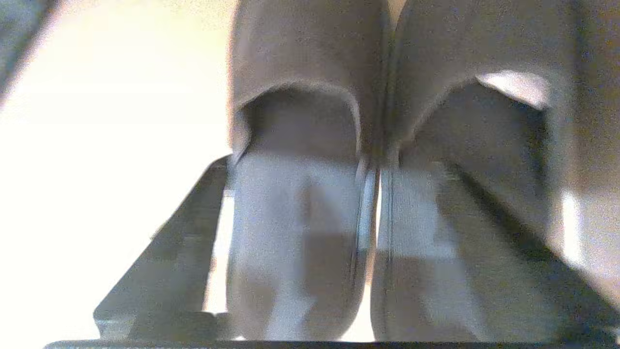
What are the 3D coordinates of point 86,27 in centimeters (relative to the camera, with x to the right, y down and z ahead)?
(-18.1, -12.0, 25.1)

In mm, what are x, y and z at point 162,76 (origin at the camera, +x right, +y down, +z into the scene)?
(-108, -73, 227)

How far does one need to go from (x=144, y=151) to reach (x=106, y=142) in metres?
0.033

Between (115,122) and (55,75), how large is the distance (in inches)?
2.97

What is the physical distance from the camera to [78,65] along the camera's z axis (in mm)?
243

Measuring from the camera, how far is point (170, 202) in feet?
0.666

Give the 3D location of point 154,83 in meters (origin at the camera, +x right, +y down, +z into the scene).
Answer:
(-0.114, -0.067, 0.227)

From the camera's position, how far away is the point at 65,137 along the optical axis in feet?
0.744

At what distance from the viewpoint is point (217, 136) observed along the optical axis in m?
0.208

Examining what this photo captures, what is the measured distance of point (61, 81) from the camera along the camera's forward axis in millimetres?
241

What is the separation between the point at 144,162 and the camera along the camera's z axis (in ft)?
0.695

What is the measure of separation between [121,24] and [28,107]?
3.80 inches

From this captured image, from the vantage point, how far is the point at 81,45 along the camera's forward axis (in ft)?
0.810

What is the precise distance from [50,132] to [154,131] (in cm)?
8.6

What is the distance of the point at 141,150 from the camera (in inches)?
8.44

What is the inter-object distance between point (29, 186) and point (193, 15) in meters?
0.171

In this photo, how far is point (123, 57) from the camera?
237 millimetres

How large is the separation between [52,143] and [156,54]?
100 millimetres
